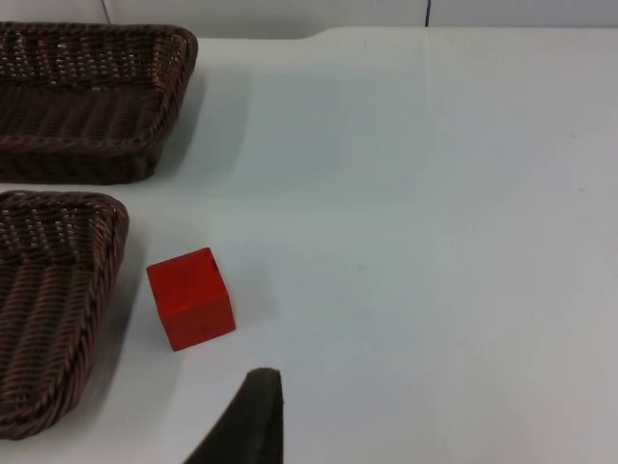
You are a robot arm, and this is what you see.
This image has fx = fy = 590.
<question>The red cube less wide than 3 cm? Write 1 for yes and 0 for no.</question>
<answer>0</answer>
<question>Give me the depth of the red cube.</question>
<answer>Approx. 41.1 cm</answer>
